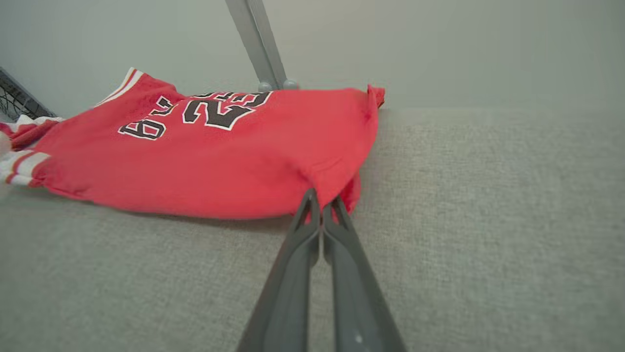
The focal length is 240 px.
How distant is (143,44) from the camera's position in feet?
1.920

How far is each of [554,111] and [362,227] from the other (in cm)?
18.8

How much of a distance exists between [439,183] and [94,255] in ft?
0.788

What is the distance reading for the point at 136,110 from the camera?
0.922 feet

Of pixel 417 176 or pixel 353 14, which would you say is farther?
pixel 353 14

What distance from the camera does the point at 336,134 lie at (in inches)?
7.00

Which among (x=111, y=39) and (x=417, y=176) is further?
(x=111, y=39)

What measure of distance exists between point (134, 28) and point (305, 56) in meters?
0.424

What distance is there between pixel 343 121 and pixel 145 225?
166 millimetres

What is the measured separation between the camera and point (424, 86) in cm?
49.2

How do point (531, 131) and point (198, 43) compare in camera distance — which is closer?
point (531, 131)

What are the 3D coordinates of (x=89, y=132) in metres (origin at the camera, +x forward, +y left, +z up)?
(0.274, 0.262, 0.050)

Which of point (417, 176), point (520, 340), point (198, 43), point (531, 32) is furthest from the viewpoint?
point (198, 43)

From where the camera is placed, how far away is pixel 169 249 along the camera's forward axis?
0.155 meters

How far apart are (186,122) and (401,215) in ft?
0.701

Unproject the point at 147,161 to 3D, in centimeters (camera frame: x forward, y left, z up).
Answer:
(21.9, 15.1, 1.3)

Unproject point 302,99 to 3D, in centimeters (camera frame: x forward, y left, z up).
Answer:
(21.2, 0.9, 6.6)

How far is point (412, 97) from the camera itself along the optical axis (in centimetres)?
51.5

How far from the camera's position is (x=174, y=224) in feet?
0.555

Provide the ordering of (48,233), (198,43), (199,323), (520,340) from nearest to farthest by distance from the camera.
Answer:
(520,340) < (199,323) < (48,233) < (198,43)

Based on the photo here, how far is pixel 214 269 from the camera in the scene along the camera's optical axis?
140mm

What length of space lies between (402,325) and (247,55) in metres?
0.583

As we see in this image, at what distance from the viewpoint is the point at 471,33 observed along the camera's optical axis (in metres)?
0.400
